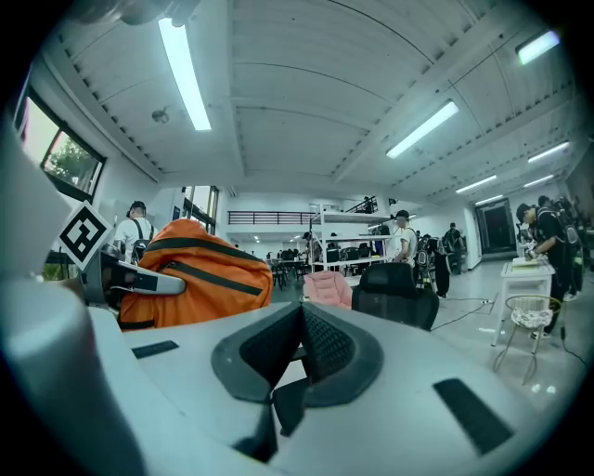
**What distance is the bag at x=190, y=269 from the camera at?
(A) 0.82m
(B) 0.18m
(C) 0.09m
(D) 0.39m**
(B)

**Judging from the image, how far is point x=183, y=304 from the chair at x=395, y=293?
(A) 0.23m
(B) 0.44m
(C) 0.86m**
(C)

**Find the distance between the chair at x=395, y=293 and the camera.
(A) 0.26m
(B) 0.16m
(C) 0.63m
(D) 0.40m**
(C)

